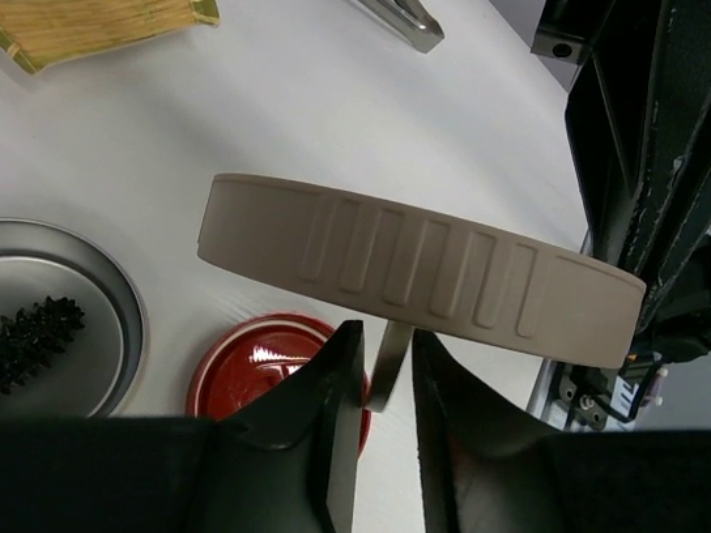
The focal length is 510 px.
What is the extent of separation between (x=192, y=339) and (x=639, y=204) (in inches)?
10.29

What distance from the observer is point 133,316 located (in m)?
0.279

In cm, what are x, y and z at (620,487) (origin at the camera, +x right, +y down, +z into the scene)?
(1.6, 1.4, 3.0)

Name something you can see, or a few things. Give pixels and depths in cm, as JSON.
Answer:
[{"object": "open metal lunch box", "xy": [123, 303], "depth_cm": 28.2}, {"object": "lid", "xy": [413, 273], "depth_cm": 8.8}, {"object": "thin grey metal strip", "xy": [395, 358], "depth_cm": 12.4}]

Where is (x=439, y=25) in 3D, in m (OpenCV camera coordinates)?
(0.080, -0.229, 0.479)

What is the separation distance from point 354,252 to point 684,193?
85mm

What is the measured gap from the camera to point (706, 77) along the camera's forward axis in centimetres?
10.7

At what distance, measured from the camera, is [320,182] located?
38.9 centimetres

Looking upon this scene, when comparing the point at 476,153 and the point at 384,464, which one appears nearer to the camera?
the point at 384,464

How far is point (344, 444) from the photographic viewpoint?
86 mm

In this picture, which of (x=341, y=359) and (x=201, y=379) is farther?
(x=201, y=379)

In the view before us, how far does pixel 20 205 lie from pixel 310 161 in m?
0.188

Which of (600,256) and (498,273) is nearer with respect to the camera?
(498,273)

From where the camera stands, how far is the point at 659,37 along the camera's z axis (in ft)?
0.356

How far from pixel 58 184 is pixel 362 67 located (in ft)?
0.852

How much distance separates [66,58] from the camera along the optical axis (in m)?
0.293

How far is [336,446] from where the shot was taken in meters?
0.074

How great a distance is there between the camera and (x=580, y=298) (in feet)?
0.303
